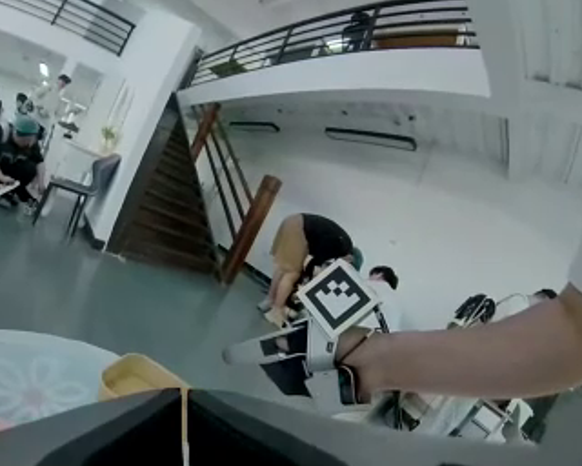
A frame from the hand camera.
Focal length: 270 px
### How far off is the point at column 91, row 390 from whoever took this picture?
A. 0.09 m
B. 0.05 m
C. 0.16 m
D. 0.29 m
D

### How far from the camera would you say the point at column 91, row 13 is?
A. 7.45 m
B. 3.56 m
B

### Camera-wise, the point at column 341, row 148 or the point at column 260, row 308, which is closer?
A. the point at column 341, row 148
B. the point at column 260, row 308
B

### which is nearer, the point at column 57, row 401 or the point at column 344, row 142
A. the point at column 344, row 142
B. the point at column 57, row 401
B

### Tell me the distance between the point at column 341, row 148 and the point at column 91, row 13.
A. 5.19 m
B. 7.28 m
A

### What's the camera depth reading for the point at column 377, row 50?
A. 1.55 m
B. 5.02 m
C. 2.79 m
C

### If you stretched a string from the point at column 91, row 390 straight to the point at column 344, row 142, how long would it be?
A. 1.24 m
B. 4.23 m
C. 2.29 m
D. 0.67 m
B

